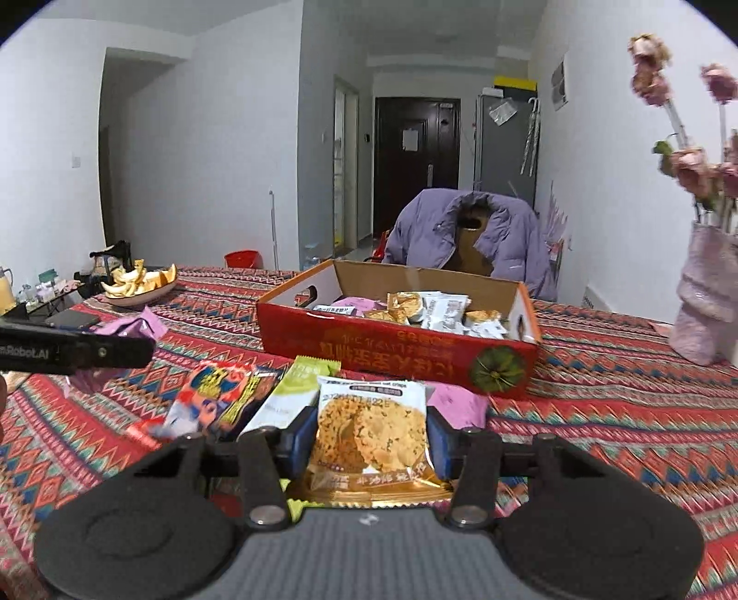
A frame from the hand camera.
(1) Estimate the camera's range to the box at (392, 346).
Solution: Approximately 0.363 m.
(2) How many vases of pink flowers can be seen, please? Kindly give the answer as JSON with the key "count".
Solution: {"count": 1}
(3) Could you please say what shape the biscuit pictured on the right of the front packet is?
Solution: The biscuit is round.
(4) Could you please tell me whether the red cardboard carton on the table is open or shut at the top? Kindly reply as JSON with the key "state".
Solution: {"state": "open"}
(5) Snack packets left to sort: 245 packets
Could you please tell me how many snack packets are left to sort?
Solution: There are 245 packets left to sort.
